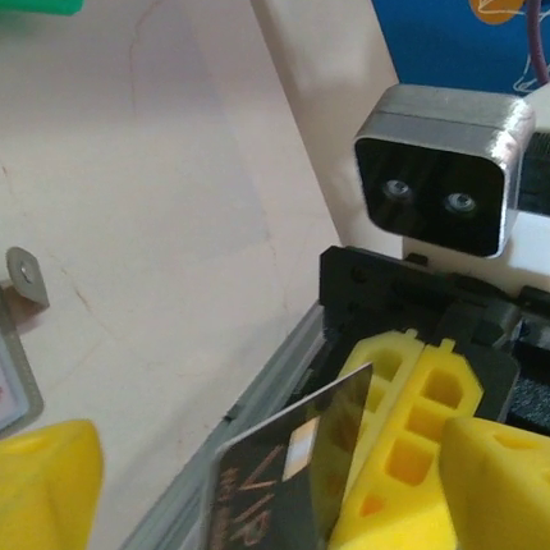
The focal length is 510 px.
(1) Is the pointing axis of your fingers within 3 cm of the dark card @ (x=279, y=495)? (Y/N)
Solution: Y.
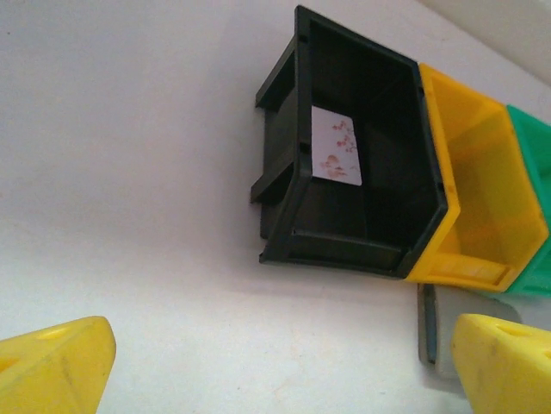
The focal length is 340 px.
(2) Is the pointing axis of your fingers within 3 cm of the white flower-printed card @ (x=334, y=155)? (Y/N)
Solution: N.
